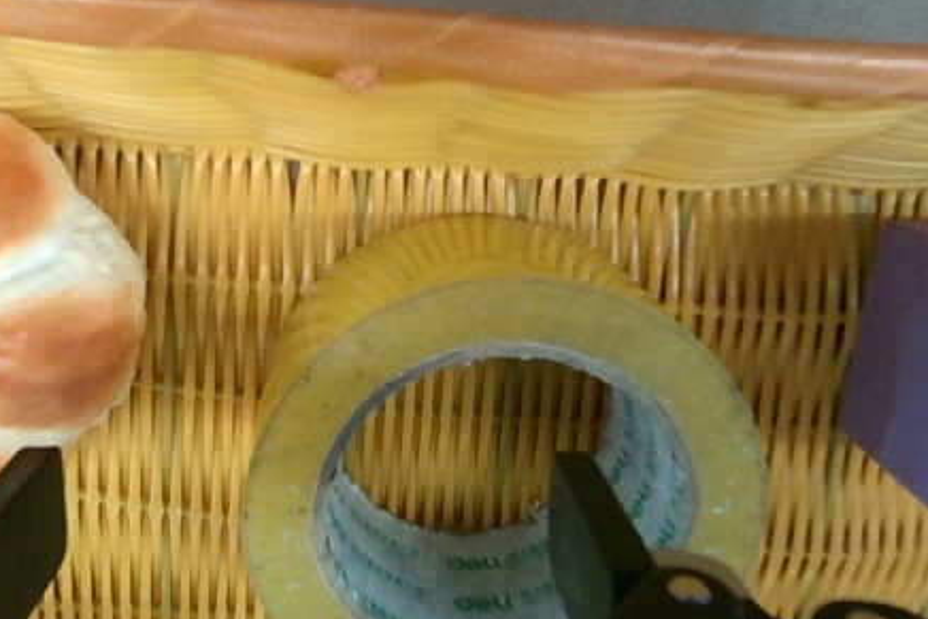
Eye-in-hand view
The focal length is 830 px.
How do I reposition the tool tip sideways and up or down so it's aimed at the tape at [390, 603]? Measure in millimeters. Number only. Use signs: + is right and down.
Answer:
18, 38
The tape at [390, 603] — depth? Measure in millimeters. Number only.
Answer:
193
What tool-frame translation puts the tip on the yellow tray basket at [254, 135]? Measure in millimeters. Number only. Count right and down and forward as positive.
Answer:
-14, -72, 33
